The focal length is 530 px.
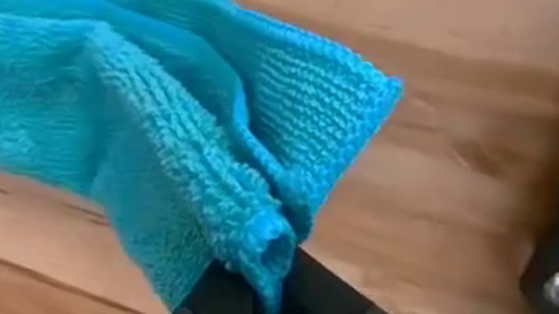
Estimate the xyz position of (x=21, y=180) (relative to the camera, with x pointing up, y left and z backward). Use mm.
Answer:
(-10, 110, -212)

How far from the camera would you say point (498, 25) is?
0.188m

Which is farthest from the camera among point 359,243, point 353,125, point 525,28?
point 359,243

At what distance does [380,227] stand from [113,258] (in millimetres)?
111

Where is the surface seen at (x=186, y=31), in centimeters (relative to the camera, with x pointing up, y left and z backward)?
(4.2, 3.1, -17.4)

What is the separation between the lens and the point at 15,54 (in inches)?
6.75

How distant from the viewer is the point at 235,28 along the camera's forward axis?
0.161 meters

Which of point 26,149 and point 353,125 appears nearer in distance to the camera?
point 353,125

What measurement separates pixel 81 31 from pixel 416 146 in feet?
0.409

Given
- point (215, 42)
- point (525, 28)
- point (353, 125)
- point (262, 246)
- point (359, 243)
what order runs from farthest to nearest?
point (359, 243) > point (525, 28) > point (215, 42) > point (353, 125) > point (262, 246)

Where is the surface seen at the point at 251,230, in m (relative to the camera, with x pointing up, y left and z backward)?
(-0.013, 0.005, -0.090)

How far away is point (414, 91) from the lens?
0.639 feet

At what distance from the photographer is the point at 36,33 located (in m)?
0.170

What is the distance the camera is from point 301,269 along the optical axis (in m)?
0.090

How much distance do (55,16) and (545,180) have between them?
18.5 centimetres

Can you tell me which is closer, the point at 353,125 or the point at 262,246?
the point at 262,246

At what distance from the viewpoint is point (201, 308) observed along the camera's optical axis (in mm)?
73

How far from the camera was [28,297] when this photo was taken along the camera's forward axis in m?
0.225

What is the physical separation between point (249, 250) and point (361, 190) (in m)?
0.120

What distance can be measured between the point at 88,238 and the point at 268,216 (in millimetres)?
149

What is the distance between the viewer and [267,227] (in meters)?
0.090

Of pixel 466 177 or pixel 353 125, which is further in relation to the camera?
pixel 466 177

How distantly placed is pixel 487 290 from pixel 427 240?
3.1 cm
